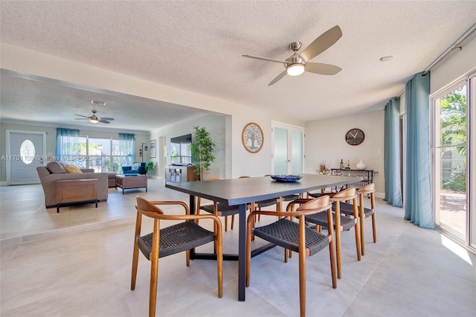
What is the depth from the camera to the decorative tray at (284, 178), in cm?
225.4
